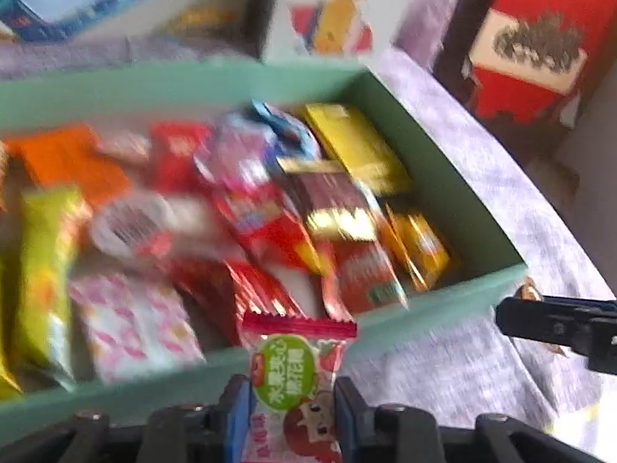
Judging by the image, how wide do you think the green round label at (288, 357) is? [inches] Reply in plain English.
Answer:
Somewhere near 0.7 inches.
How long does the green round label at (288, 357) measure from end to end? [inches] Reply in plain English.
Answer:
About 1.0 inches, I think.
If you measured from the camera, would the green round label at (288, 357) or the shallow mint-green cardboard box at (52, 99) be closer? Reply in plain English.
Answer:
The green round label.
